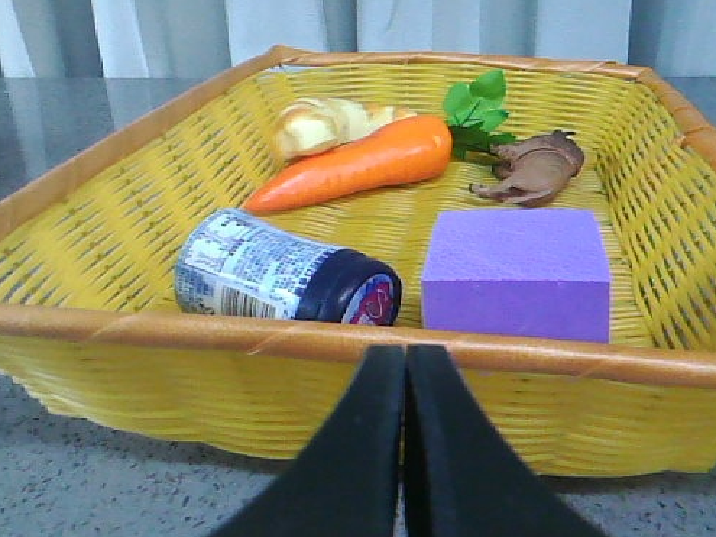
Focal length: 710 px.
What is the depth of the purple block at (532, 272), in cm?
22.8
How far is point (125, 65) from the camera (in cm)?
74.7
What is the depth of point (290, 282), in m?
0.267
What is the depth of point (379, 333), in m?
0.186
